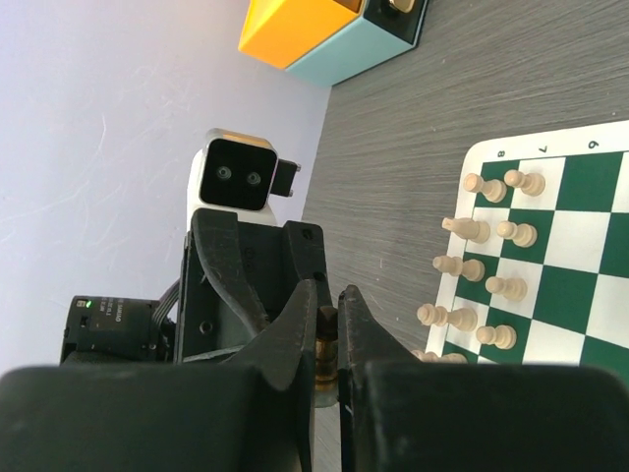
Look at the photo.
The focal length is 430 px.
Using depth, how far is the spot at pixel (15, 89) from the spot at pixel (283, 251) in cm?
52.9 centimetres

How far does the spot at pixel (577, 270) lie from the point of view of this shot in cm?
25.3 centimetres

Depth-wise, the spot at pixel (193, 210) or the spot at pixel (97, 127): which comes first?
the spot at pixel (193, 210)

